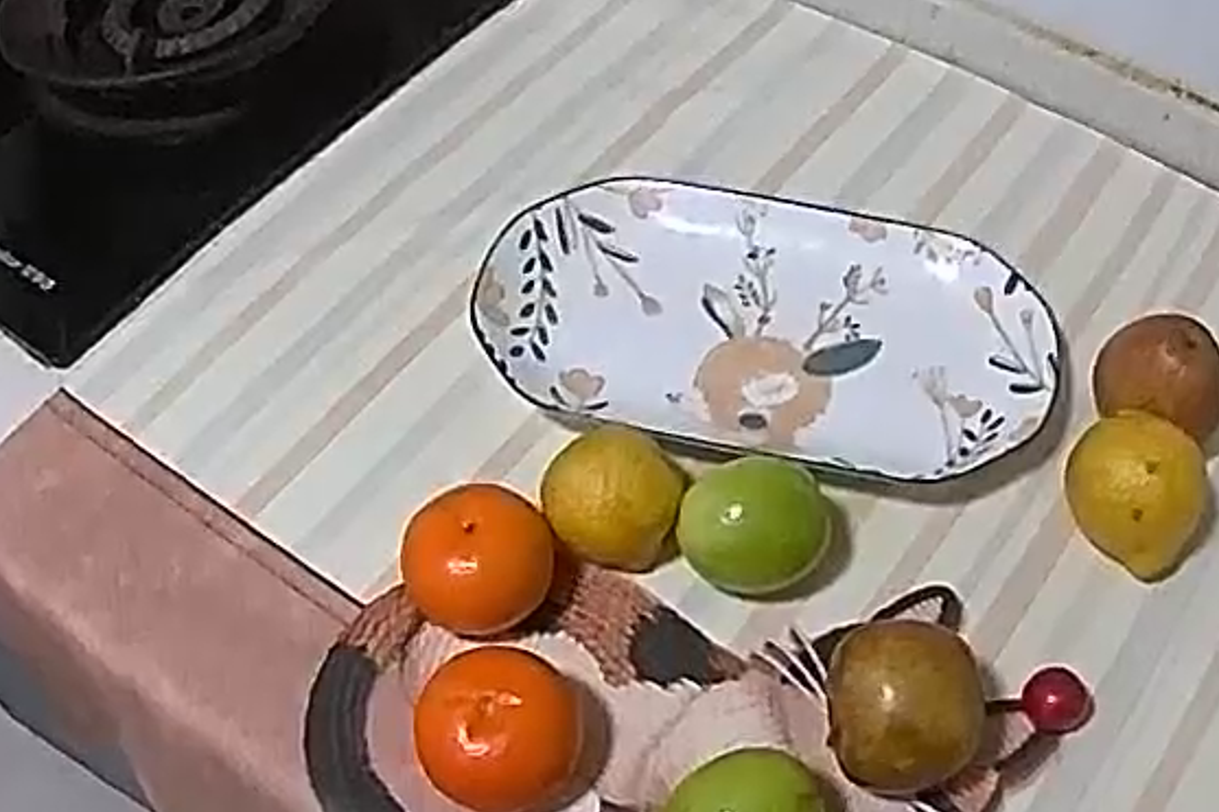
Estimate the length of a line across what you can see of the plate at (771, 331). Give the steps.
True size ≈ 28.3 cm
Opposite edges: (474, 281), (1069, 384)
Size in pixels = sqrt((1069 - 474)^2 + (384 - 281)^2) = 604 px
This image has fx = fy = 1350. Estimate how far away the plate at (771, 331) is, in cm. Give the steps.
Distance = focal length * true size / size in pixels = 1350 * 28.3 / 604 = 63.3 cm
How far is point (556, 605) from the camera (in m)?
0.563
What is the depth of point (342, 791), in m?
0.518
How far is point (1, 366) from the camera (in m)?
0.644
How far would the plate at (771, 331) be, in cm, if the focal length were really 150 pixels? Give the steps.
Distance = focal length * true size / size in pixels = 150 * 28.3 / 604 = 7.0 cm
